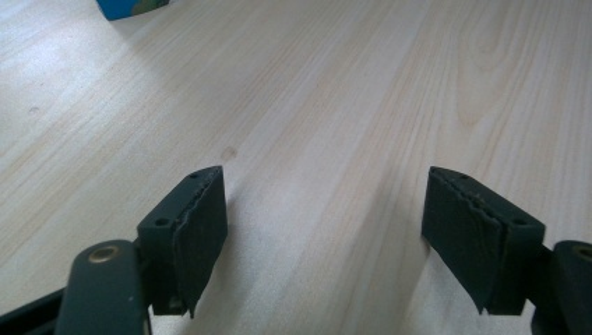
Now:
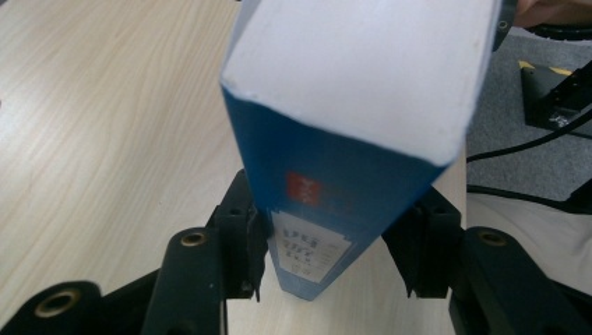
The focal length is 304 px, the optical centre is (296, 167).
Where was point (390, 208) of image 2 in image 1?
on the gripper
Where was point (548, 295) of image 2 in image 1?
on the gripper
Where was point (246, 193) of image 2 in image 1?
on the gripper
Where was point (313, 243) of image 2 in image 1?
moved
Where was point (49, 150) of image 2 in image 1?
out of view
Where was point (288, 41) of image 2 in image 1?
out of view
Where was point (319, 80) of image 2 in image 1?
out of view
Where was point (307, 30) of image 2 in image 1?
out of view
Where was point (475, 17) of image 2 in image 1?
moved
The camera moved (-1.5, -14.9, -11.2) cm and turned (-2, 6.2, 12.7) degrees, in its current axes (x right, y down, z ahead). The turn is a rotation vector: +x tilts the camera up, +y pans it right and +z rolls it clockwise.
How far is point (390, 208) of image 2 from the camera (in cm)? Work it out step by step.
Match in image 1: it moves with the camera, so can't triangulate
Depth ~ 5.8 cm
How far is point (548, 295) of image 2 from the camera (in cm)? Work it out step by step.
Match in image 1: it moves with the camera, so can't triangulate
Depth ~ 5.4 cm
